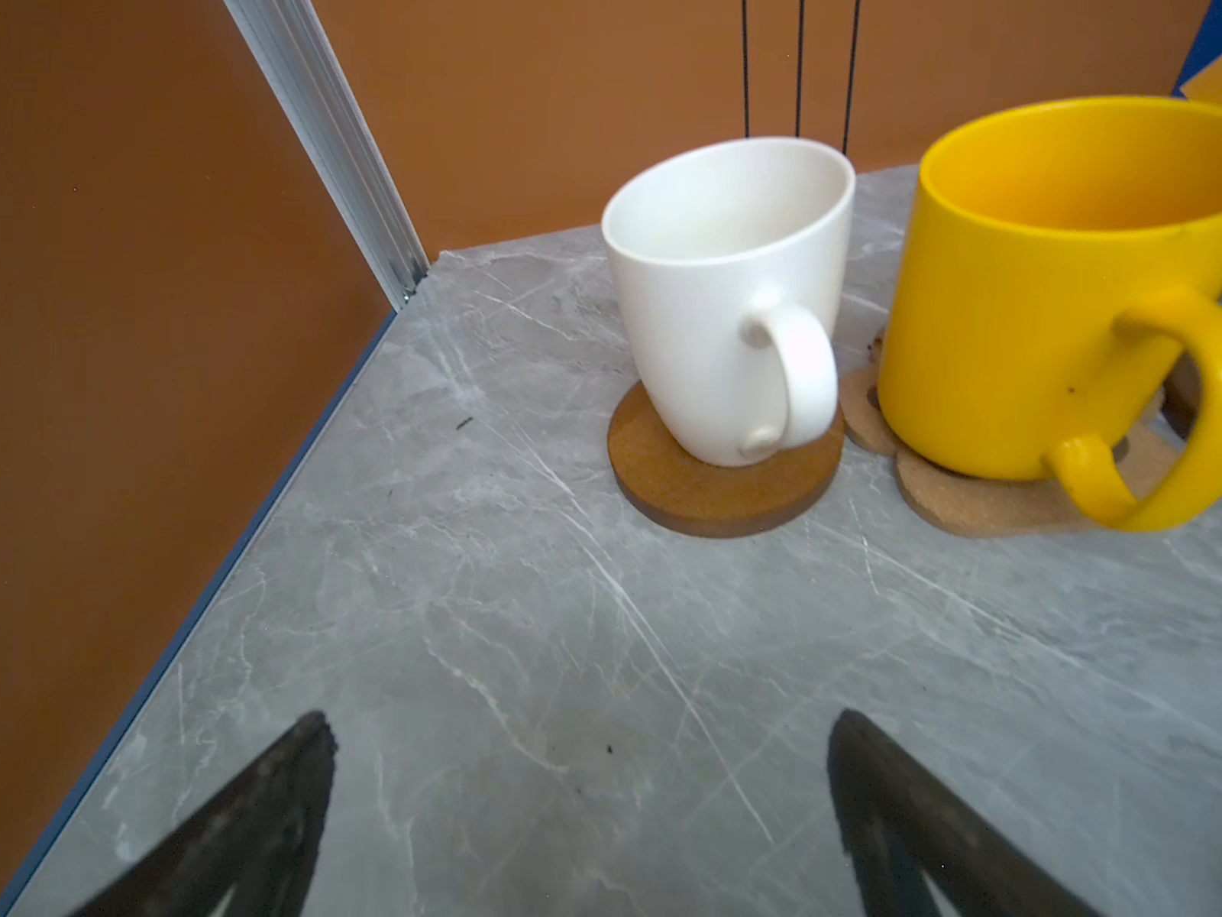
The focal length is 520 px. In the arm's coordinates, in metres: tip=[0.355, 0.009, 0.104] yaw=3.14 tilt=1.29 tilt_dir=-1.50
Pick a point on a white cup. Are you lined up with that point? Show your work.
White cup: at (724, 302)
Spot straight below the gripper: (646, 860)
Offset right in the picture ≈ 0.050 m
Offset up in the picture ≈ 0.108 m
Picture right, in the arm's axes = (cos(yaw), sin(yaw)) = (cos(3.14), sin(3.14)) = (-1.000, 0.002)
Picture up, in the arm's axes = (-sin(yaw), cos(yaw)) = (-0.002, -1.000)
Move = offset right × picture right + offset up × picture up = 0.050 × (-1.000, 0.002) + 0.108 × (-0.002, -1.000) = (-0.050, -0.108) m
Target = tip + move = (0.355, 0.009) + (-0.050, -0.108) = (0.305, -0.099) m
Length of the move = √((-0.050)² + (-0.108)²) = 0.119 m
Lined up (within 0.02 m)? 0.119 ≥ 0.02, so no
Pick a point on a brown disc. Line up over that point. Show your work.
Brown disc: at (707, 491)
Spot straight below the gripper: (646, 860)
Offset right in the picture ≈ 0.042 m
Offset up in the picture ≈ 0.117 m
Picture right, in the arm's axes = (cos(yaw), sin(yaw)) = (cos(3.14), sin(3.14)) = (-1.000, 0.002)
Picture up, in the arm's axes = (-sin(yaw), cos(yaw)) = (-0.002, -1.000)
Move = offset right × picture right + offset up × picture up = 0.042 × (-1.000, 0.002) + 0.117 × (-0.002, -1.000) = (-0.042, -0.117) m
Target = tip + move = (0.355, 0.009) + (-0.042, -0.117) = (0.313, -0.108) m
Length of the move = √((-0.042)² + (-0.117)²) = 0.124 m
Lined up already (within 0.02 m)? 0.124 ≥ 0.02, so no
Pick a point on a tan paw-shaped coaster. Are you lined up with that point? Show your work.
Tan paw-shaped coaster: at (978, 501)
Spot straight below the gripper: (646, 860)
Offset right in the picture ≈ 0.140 m
Offset up in the picture ≈ 0.094 m
Picture right, in the arm's axes = (cos(yaw), sin(yaw)) = (cos(3.14), sin(3.14)) = (-1.000, 0.002)
Picture up, in the arm's axes = (-sin(yaw), cos(yaw)) = (-0.002, -1.000)
Move = offset right × picture right + offset up × picture up = 0.140 × (-1.000, 0.002) + 0.094 × (-0.002, -1.000) = (-0.140, -0.094) m
Target = tip + move = (0.355, 0.009) + (-0.140, -0.094) = (0.215, -0.085) m
Length of the move = √((-0.140)² + (-0.094)²) = 0.169 m
Lined up (within 0.02 m)? 0.169 ≥ 0.02, so no
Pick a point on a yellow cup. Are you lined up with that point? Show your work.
Yellow cup: at (1056, 302)
Spot straight below the gripper: (646, 860)
Offset right in the picture ≈ 0.137 m
Offset up in the picture ≈ 0.093 m
Picture right, in the arm's axes = (cos(yaw), sin(yaw)) = (cos(3.14), sin(3.14)) = (-1.000, 0.002)
Picture up, in the arm's axes = (-sin(yaw), cos(yaw)) = (-0.002, -1.000)
Move = offset right × picture right + offset up × picture up = 0.137 × (-1.000, 0.002) + 0.093 × (-0.002, -1.000) = (-0.137, -0.093) m
Target = tip + move = (0.355, 0.009) + (-0.137, -0.093) = (0.218, -0.084) m
Length of the move = √((-0.137)² + (-0.093)²) = 0.166 m
Lined up (within 0.02 m)? 0.166 ≥ 0.02, so no
